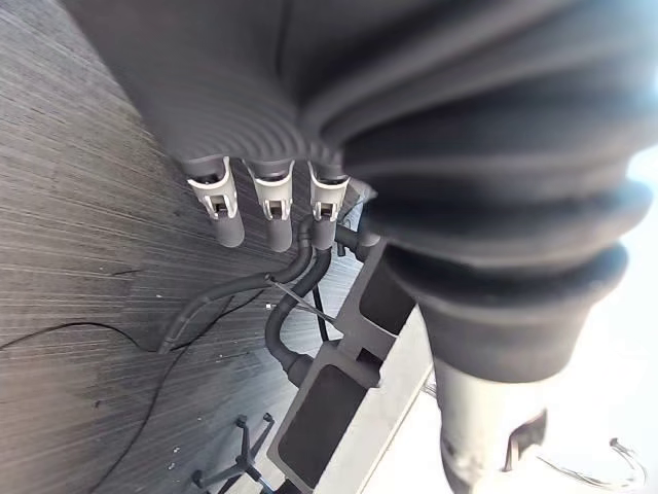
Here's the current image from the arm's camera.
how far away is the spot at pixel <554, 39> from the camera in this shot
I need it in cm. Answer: 3.5
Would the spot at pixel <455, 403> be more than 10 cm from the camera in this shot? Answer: No
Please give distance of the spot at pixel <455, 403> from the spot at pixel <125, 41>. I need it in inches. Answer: 4.1
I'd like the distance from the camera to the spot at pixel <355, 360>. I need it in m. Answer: 0.474
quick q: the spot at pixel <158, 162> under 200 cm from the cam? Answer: Yes
